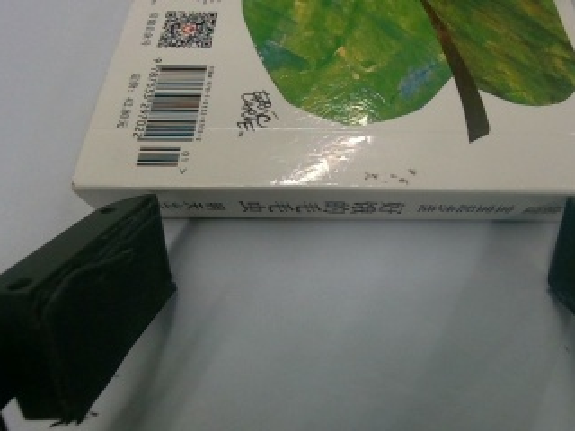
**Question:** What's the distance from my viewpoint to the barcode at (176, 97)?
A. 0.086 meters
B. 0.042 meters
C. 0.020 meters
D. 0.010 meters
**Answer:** A

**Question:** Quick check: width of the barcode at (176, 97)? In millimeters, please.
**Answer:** 11 millimeters

